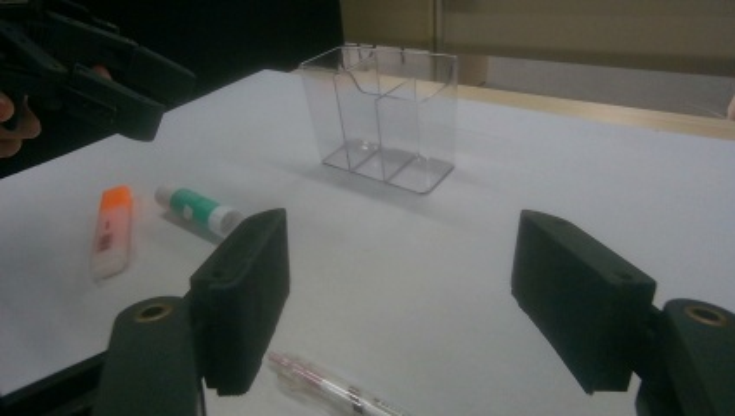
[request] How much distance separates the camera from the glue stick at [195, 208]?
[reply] Approximately 312 millimeters
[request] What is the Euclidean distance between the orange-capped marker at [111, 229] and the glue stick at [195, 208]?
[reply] Approximately 74 millimeters
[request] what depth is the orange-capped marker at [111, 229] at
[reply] Approximately 315 millimeters
